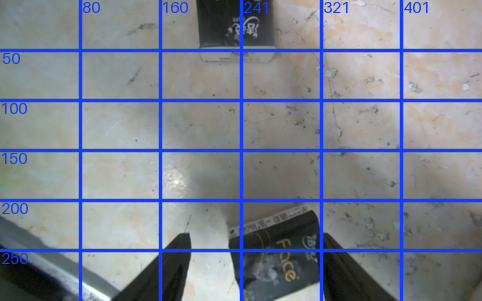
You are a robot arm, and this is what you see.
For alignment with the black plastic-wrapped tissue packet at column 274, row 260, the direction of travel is right.
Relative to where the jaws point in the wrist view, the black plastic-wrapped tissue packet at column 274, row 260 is 0.020m down.
